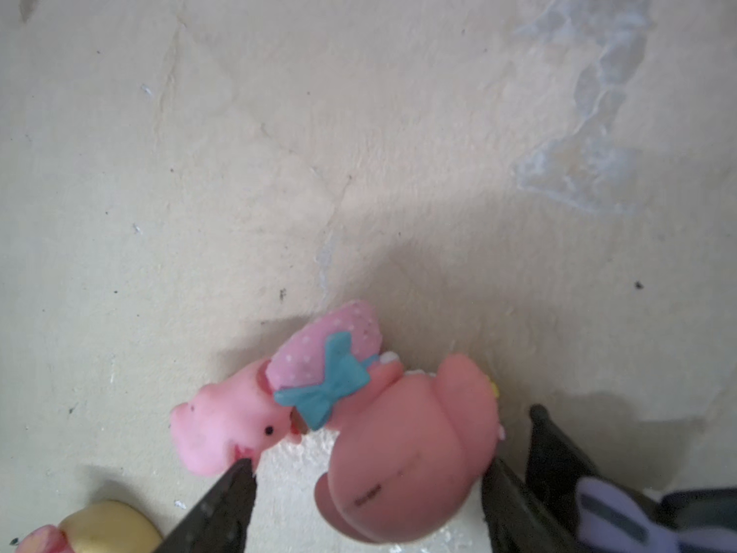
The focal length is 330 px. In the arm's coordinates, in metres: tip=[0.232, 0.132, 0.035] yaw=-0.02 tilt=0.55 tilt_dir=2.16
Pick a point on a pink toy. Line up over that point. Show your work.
Pink toy: pixel (418, 424)
Where the gripper would land: (364, 482)
Gap right in the picture ~ 0.017 m
Gap up in the picture ~ 0.021 m
Picture right, in the arm's axes = (cos(yaw), sin(yaw)) = (cos(-0.02), sin(-0.02)) = (1.000, -0.020)
Picture up, in the arm's axes = (-sin(yaw), cos(yaw)) = (0.020, 1.000)
Move = gap right * picture right + gap up * picture up = 0.017 * (1.000, -0.020) + 0.021 * (0.020, 1.000) = (0.017, 0.021) m
Goal = tip + move = (0.232, 0.132) + (0.017, 0.021) = (0.249, 0.153) m
Length of the move = sqrt(0.017**2 + 0.021**2) = 0.027 m
Lined up to begin with (within 0.02 m)? 0.027 >= 0.02, so no
